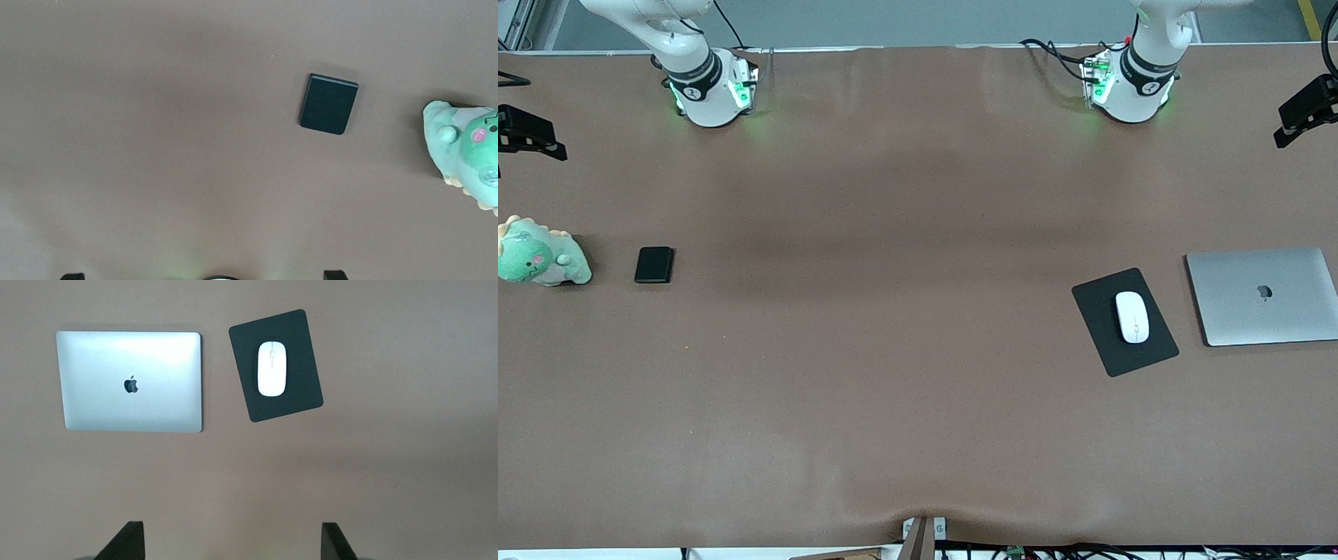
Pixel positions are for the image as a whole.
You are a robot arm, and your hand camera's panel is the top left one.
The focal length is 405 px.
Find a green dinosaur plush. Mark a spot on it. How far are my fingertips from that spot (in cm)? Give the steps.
Where the fingertips would meet: pixel (205, 279), depth ~ 16.4 cm
Green dinosaur plush: pixel (493, 154), depth ~ 45.4 cm
Ahead = object depth - fingertip depth = 45.4 - 16.4 = 29.0 cm
Right of the fingertips ~ 30.8 cm
Down from the fingertips ~ -3.5 cm
Straight-line distance = sqrt(ahead**2 + right**2 + down**2) = sqrt(29.0**2 + 30.8**2 + (-3.5)**2) = 42.4 cm
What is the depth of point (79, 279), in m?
0.143
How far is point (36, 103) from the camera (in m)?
0.685
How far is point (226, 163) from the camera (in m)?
0.684
